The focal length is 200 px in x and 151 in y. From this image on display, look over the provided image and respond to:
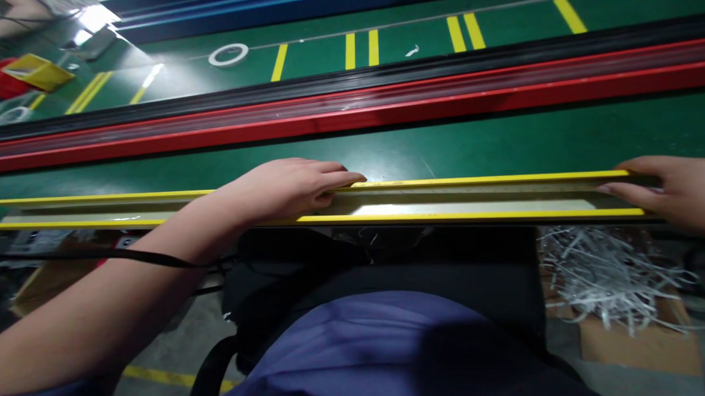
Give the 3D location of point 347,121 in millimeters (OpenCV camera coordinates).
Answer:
(-8, -163, 316)

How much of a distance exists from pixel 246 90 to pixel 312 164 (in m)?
0.292

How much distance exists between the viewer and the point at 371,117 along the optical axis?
1.000 feet

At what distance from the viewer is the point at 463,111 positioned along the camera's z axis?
11.05 inches

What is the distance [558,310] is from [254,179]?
956 millimetres

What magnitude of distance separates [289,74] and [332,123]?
10.43 inches

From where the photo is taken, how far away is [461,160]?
294 millimetres

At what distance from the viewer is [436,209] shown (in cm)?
27.4

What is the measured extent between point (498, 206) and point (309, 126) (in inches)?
12.95

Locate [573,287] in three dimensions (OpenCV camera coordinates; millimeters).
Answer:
(703, 380, 591)

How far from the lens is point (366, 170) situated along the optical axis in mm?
325

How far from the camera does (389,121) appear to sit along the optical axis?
0.307 meters

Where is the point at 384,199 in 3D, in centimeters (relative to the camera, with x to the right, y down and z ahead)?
(4.8, 0.3, 29.4)

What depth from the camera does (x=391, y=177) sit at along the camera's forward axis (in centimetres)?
30.7

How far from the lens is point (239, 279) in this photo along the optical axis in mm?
464

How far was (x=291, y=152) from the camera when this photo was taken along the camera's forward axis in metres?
0.372
